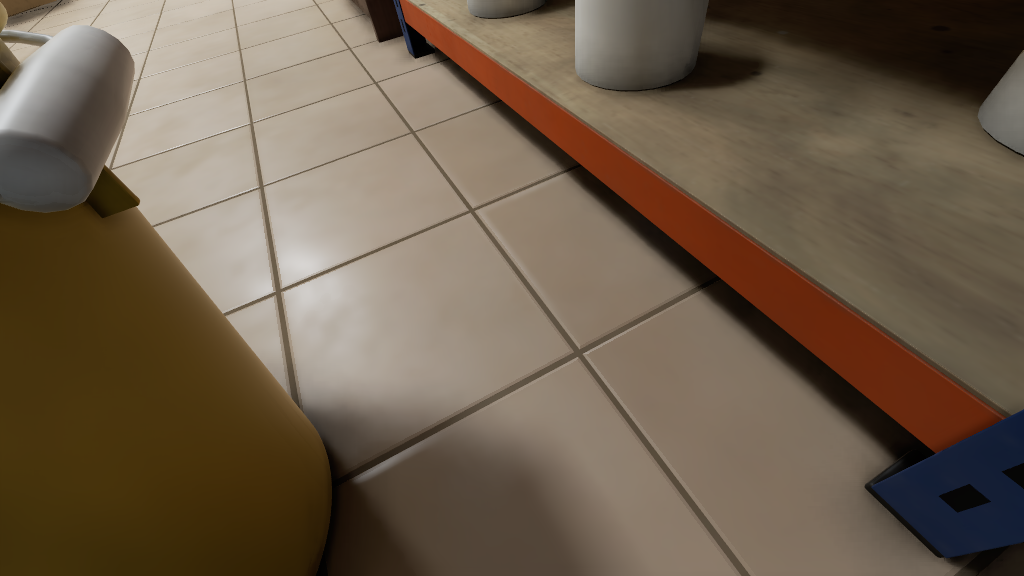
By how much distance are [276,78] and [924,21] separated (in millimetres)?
915

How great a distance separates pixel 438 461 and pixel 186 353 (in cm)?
16.7

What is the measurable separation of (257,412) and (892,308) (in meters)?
0.30

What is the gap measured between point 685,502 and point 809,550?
0.204 ft

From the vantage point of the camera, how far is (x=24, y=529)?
96 millimetres

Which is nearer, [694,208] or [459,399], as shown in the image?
[694,208]

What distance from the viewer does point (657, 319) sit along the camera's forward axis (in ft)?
1.05

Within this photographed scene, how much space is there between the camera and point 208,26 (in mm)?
1063

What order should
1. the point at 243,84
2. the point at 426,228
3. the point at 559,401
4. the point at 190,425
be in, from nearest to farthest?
the point at 190,425 → the point at 559,401 → the point at 426,228 → the point at 243,84

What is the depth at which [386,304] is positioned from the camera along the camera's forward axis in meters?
0.36

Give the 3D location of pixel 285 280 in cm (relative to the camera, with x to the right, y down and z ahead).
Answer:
(-22.3, -0.7, 40.2)

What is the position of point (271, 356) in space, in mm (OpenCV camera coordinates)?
(-202, 58, 344)

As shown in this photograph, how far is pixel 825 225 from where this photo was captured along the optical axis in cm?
23.0

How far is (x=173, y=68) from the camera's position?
0.87m

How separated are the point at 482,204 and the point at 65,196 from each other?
0.37 m

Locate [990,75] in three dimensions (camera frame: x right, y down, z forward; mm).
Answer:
(358, -159, 306)

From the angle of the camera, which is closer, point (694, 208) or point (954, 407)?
point (954, 407)

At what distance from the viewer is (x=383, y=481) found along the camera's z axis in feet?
0.87

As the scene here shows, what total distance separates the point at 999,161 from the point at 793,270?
16.3 centimetres

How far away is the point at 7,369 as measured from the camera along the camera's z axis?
9.2 cm

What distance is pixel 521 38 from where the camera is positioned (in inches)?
18.53

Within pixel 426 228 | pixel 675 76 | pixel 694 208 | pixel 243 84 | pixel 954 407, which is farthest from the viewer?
pixel 243 84

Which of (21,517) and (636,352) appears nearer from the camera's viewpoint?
(21,517)
